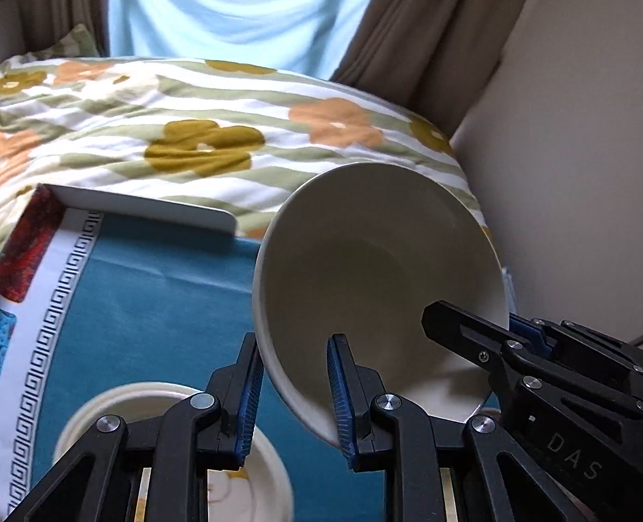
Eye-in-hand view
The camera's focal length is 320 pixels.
The faint yellow motif at [238, 476] is at a depth of 19 cm.
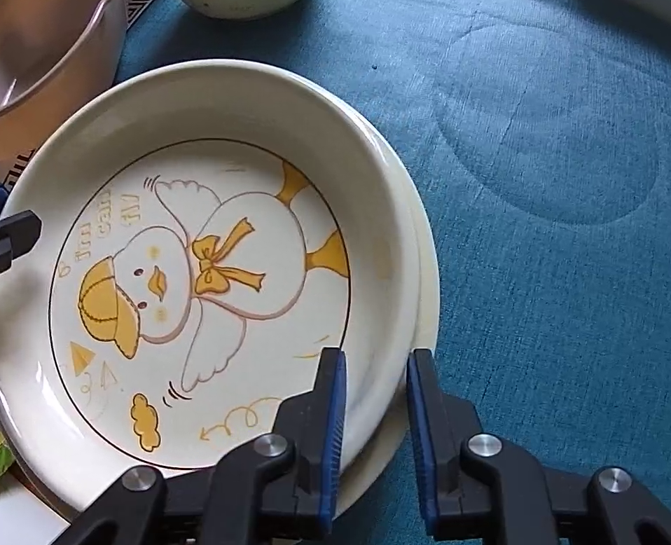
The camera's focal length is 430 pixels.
The pink-brown shaped dish at [36, 29] is at a depth of 21 cm.
